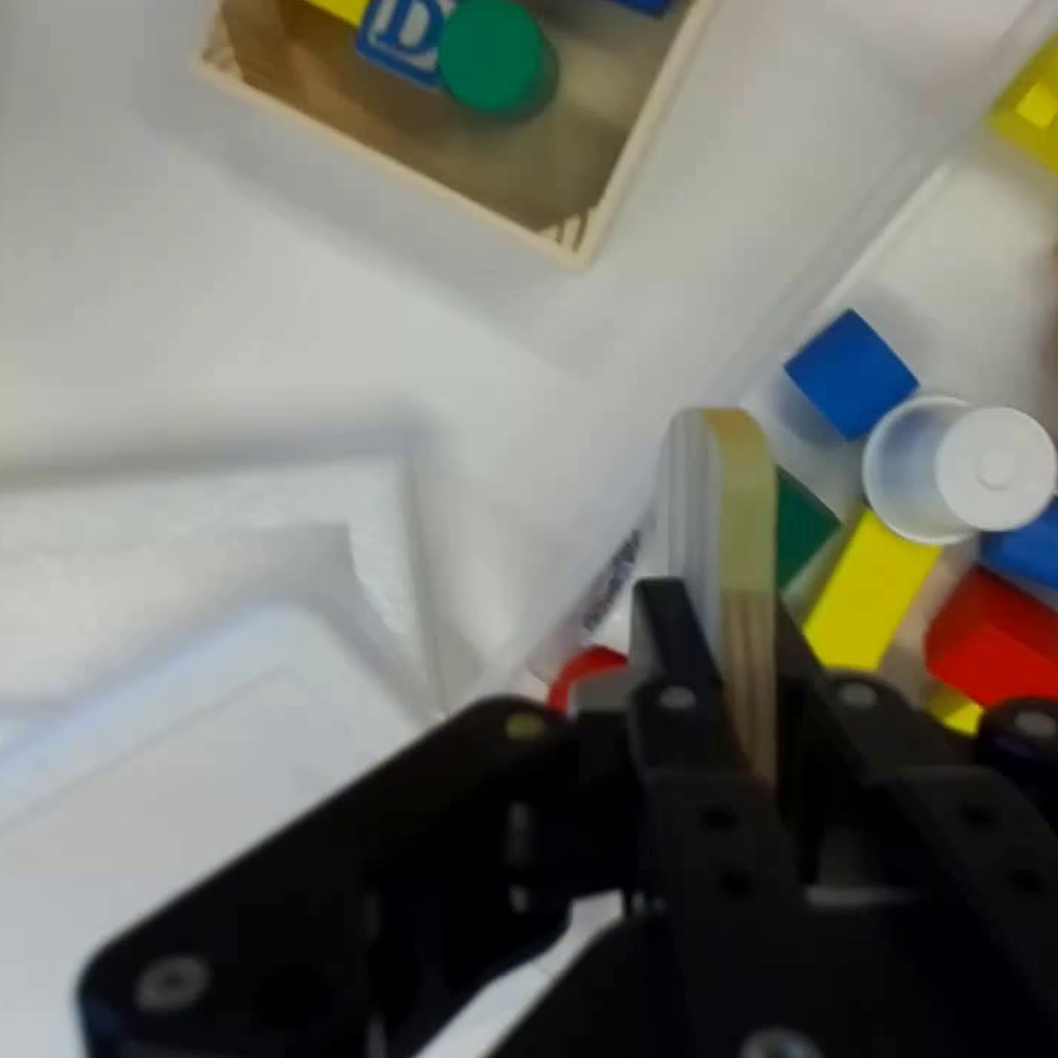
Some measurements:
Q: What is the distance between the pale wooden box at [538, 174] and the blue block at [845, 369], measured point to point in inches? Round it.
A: 5 in
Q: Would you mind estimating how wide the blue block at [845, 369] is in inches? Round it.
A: 1 in
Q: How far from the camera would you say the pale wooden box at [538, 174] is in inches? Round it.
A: 14 in
